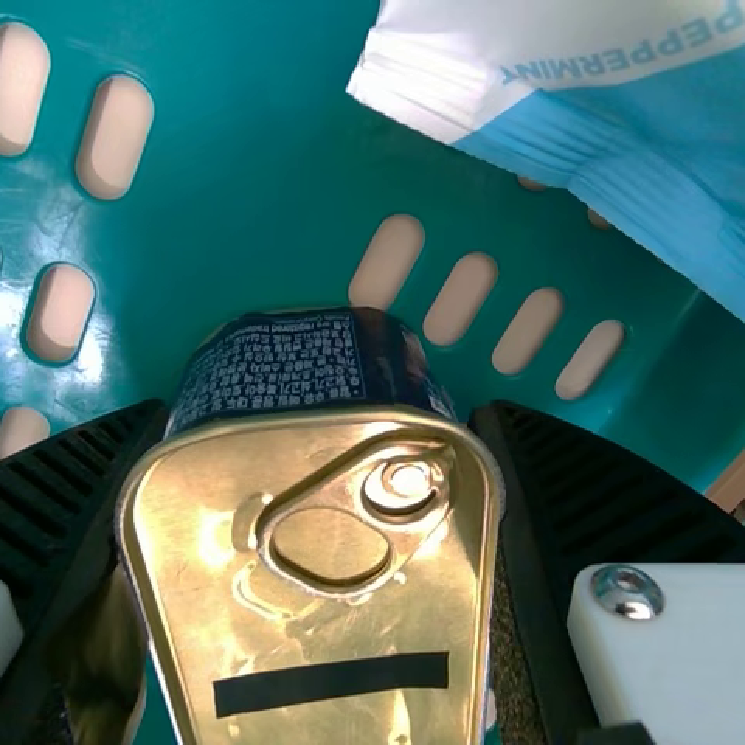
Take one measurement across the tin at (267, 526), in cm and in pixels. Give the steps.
True size ~ 5.6 cm
Endpoints: (120, 526), (495, 526)
Size in pixels = 495 - 120 = 375 px
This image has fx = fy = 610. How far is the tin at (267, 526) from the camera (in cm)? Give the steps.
Depth = focal length * true size / size in pixels = 610 * 5.6 / 375 = 9.1 cm
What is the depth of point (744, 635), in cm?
6.1
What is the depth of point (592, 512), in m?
0.09
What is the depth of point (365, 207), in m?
0.12
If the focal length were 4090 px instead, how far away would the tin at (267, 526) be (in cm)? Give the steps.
Depth = focal length * true size / size in pixels = 4090 * 5.6 / 375 = 61.1 cm
